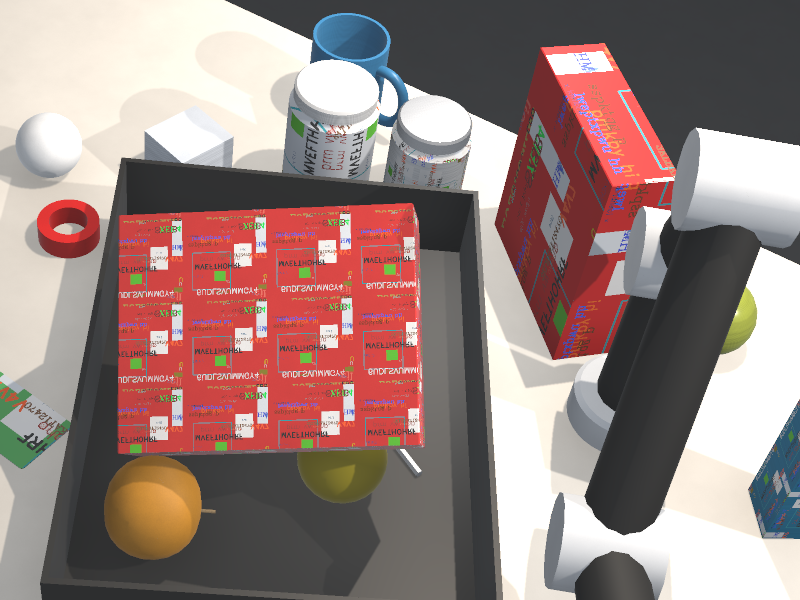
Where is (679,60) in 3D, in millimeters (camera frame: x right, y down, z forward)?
(546, -468, 2704)

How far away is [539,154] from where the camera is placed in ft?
3.733

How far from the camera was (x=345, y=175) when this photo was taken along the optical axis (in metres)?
1.194

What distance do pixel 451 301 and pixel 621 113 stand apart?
22.6 centimetres

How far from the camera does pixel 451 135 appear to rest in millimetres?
1186

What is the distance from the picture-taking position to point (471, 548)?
1.024 meters

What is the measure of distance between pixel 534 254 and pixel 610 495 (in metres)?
0.331

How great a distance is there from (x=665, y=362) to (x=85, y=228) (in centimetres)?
53.3

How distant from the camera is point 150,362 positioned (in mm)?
939

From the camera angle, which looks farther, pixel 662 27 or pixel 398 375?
pixel 662 27

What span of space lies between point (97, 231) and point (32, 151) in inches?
3.65

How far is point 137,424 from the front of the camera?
0.934 metres

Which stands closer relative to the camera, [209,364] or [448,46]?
[209,364]

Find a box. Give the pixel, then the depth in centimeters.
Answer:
(579, 195), 106.9 centimeters

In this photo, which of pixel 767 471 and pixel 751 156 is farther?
pixel 767 471

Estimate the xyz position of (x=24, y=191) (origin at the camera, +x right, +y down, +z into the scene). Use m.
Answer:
(-0.328, -0.095, 1.209)

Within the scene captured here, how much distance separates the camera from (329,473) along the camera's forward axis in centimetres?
99.1

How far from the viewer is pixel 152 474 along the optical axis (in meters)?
0.945
